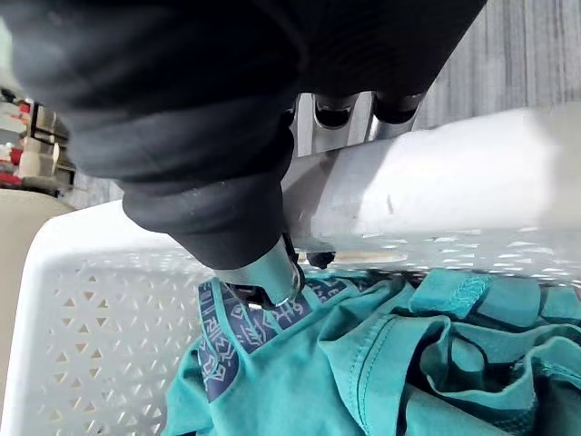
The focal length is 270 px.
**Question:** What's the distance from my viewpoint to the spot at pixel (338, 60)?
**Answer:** The spot at pixel (338, 60) sits about 6.0 cm away.

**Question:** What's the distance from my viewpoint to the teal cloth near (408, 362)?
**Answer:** The teal cloth near (408, 362) sits about 10.4 cm away.

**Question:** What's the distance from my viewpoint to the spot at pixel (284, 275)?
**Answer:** The spot at pixel (284, 275) sits about 8.4 cm away.

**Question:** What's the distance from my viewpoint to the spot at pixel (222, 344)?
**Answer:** The spot at pixel (222, 344) sits about 16.0 cm away.

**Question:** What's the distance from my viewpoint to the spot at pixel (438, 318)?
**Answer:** The spot at pixel (438, 318) sits about 11.1 cm away.

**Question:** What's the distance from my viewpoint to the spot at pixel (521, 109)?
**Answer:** The spot at pixel (521, 109) sits about 6.2 cm away.

